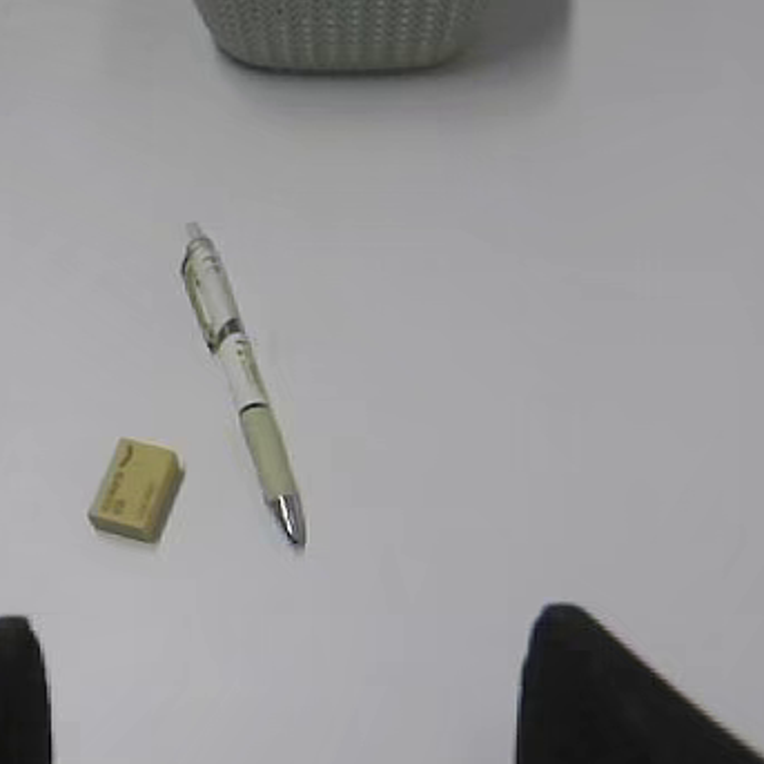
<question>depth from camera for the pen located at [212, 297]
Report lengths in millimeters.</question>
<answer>The pen located at [212, 297] has a depth from the camera of 416 millimeters.</answer>
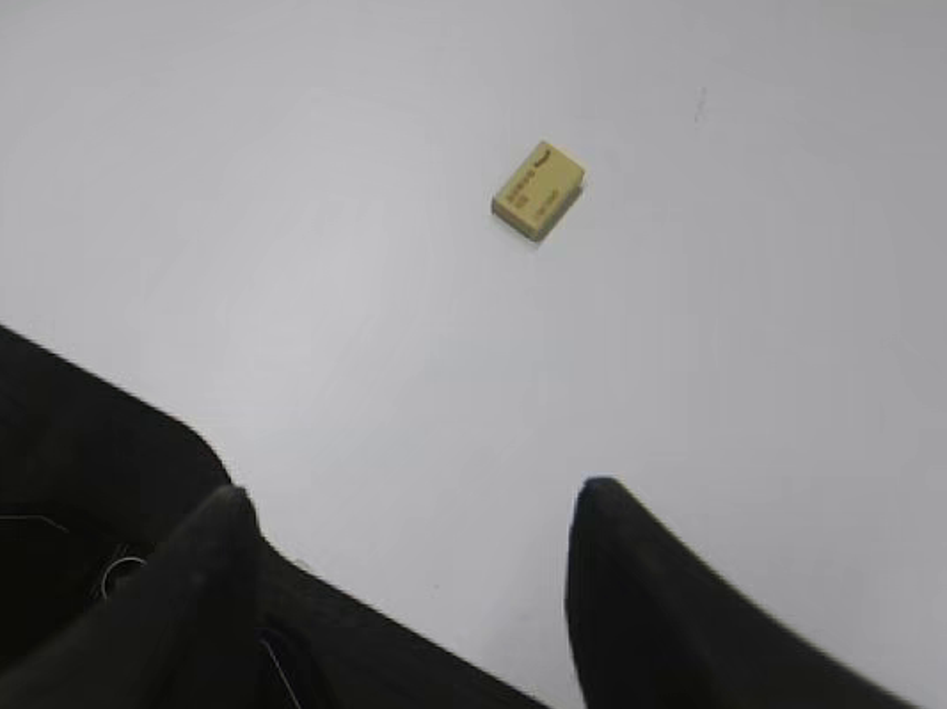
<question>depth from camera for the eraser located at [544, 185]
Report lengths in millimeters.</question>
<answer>The eraser located at [544, 185] has a depth from the camera of 330 millimeters.</answer>
